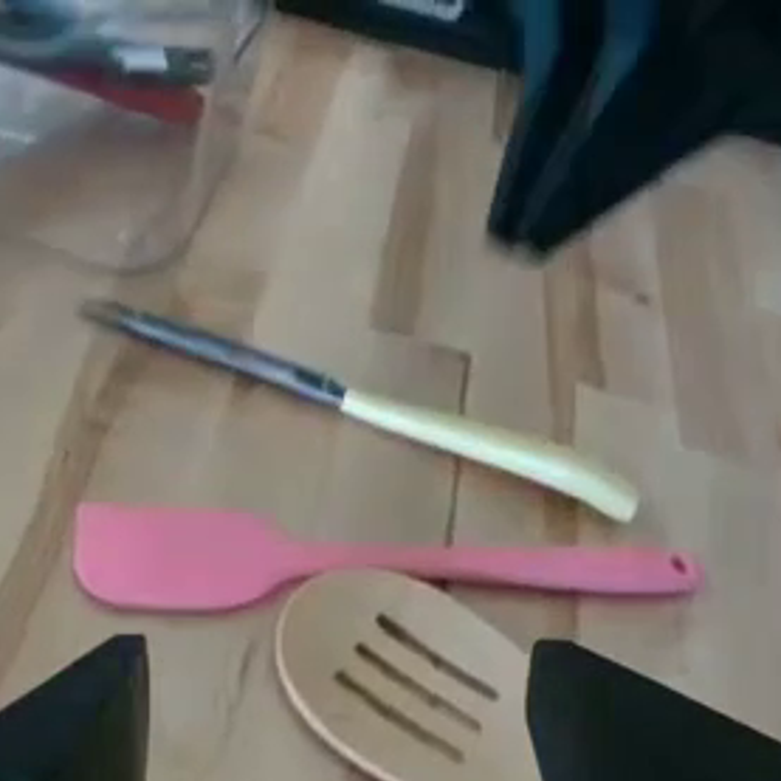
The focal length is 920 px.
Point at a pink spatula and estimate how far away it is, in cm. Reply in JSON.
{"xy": [311, 556], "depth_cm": 28.9}
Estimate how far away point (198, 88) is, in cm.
41.2
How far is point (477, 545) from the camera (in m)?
0.307
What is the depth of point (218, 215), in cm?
40.5
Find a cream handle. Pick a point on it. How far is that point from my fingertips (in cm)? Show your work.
Where the fingertips would meet: at (346, 675), depth ≈ 11.0 cm
Cream handle: at (480, 446), depth ≈ 32.3 cm
Forward = object depth − fingertip depth = 32.3 − 11.0 = 21.3 cm
Right of the fingertips ≈ 6.7 cm
Down from the fingertips ≈ -4.4 cm
Distance = √(forward² + right² + down²) = √(21.3² + 6.7² + (-4.4)²) = 22.8 cm
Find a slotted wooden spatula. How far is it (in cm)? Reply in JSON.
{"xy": [410, 692], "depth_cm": 26.3}
